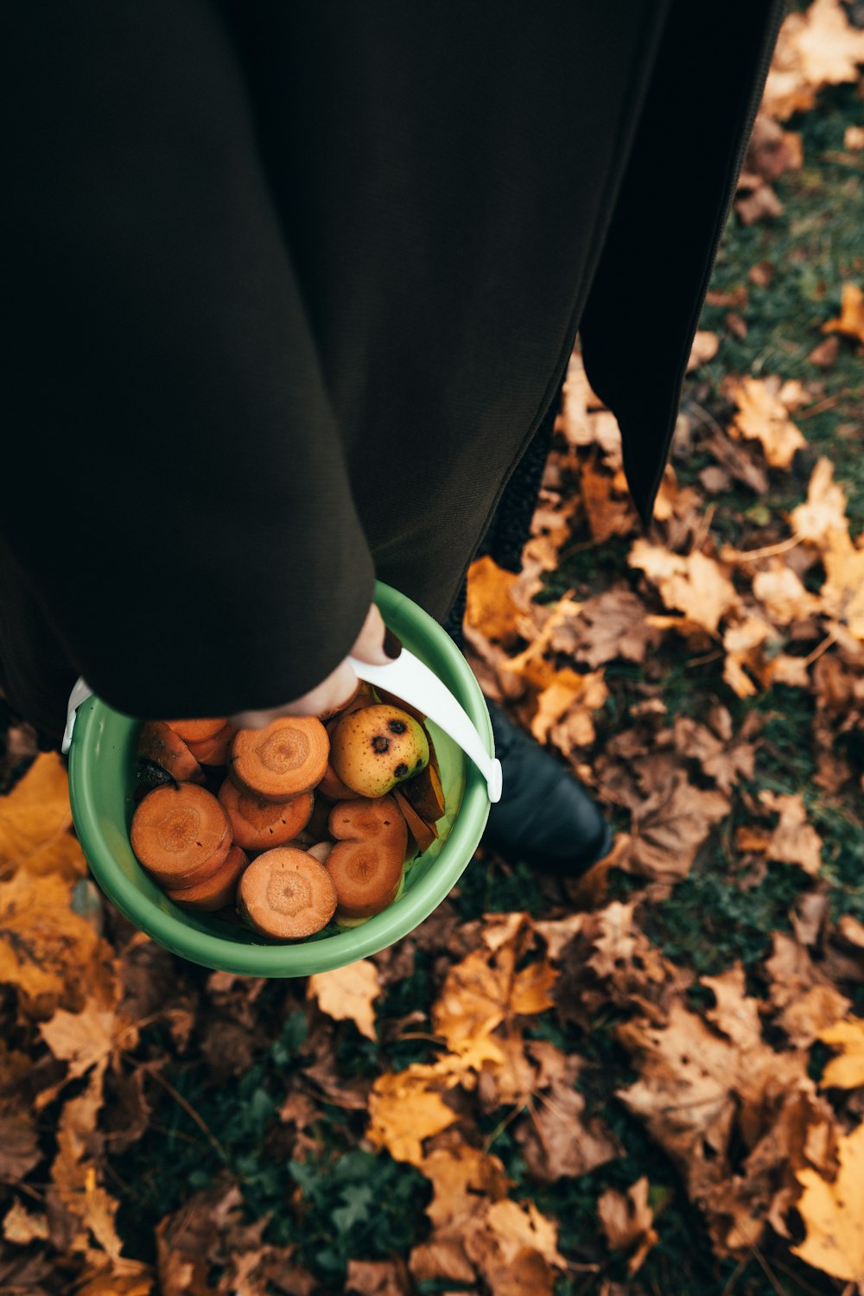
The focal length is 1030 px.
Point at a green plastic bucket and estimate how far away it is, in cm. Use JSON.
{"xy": [228, 938], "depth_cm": 54.6}
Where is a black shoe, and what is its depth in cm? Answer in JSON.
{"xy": [542, 808], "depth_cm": 78.5}
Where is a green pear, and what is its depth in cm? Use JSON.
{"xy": [378, 749], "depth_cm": 54.3}
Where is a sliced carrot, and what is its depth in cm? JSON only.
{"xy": [367, 853], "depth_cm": 55.6}
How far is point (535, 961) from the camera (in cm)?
78.3
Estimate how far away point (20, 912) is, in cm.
70.6
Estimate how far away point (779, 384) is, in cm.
102.2
